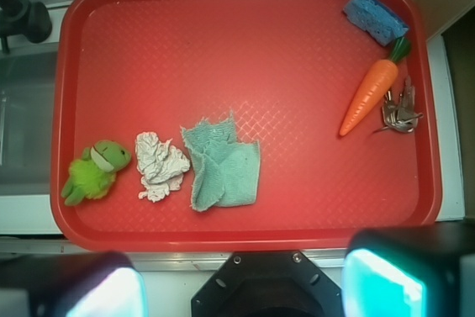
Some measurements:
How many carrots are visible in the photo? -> There is one carrot in the photo.
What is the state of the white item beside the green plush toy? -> The white item is crumpled.
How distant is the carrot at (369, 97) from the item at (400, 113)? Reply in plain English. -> The distance of the item at (400, 113) from the carrot at (369, 97) is about 4.4 centimeters.
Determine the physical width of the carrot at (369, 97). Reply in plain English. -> A gripper closing on the carrot at (369, 97) needs an opening of about 2.7 centimeters.
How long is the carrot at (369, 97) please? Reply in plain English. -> Measured end to end, the carrot at (369, 97) is approximately 12.4 centimeters.
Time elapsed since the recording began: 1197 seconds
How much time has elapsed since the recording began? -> 1197 seconds
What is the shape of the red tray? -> Rectangular with rounded corners
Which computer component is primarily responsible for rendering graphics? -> The graphics processing unit (GPU)
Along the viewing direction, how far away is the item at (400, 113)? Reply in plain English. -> The range from the camera to the item at (400, 113) is 29.8 centimeters.
